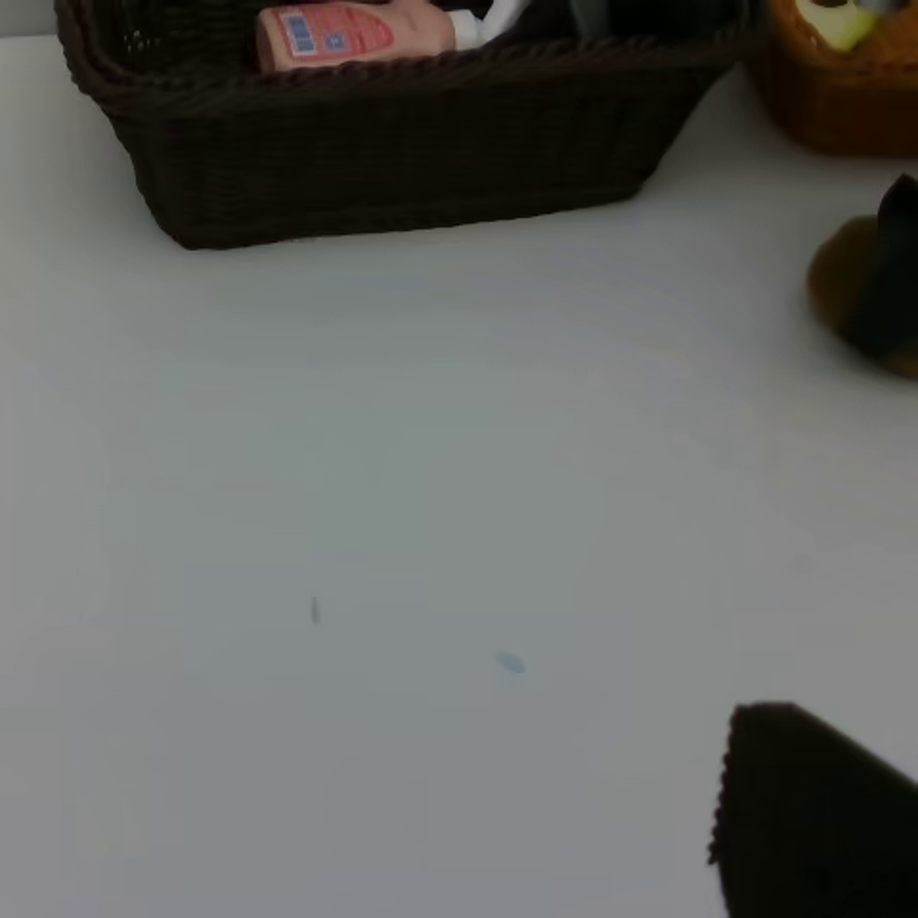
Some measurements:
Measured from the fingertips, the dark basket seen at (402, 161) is 16.7 inches away.
